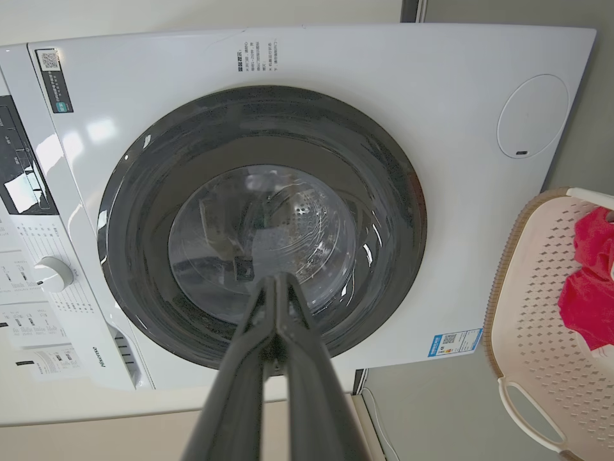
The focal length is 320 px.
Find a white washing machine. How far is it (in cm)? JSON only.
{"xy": [210, 159], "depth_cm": 39.6}
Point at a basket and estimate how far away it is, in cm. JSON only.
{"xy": [604, 394], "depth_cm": 38.6}
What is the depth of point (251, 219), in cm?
50.6
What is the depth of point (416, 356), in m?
0.653
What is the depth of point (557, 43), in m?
0.370
